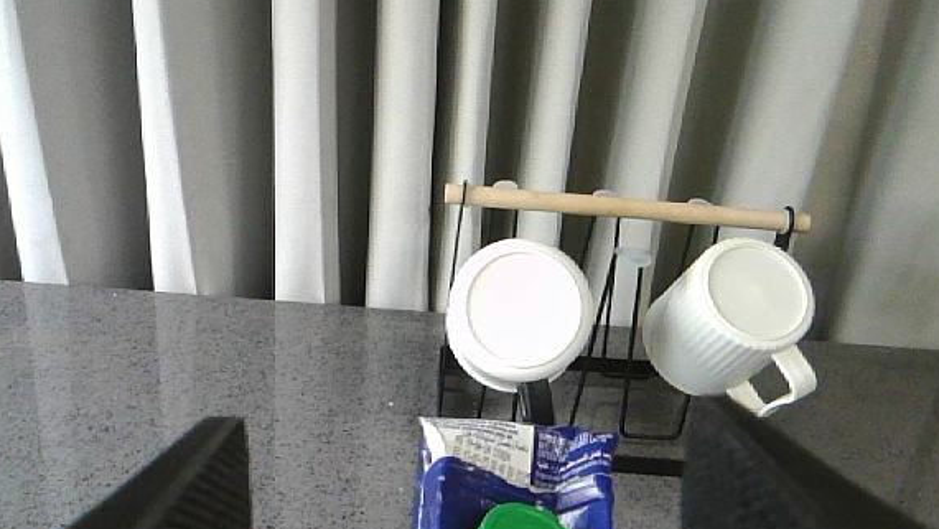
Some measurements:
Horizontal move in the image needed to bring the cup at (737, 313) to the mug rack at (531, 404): left.
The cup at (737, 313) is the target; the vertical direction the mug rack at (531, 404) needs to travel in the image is up.
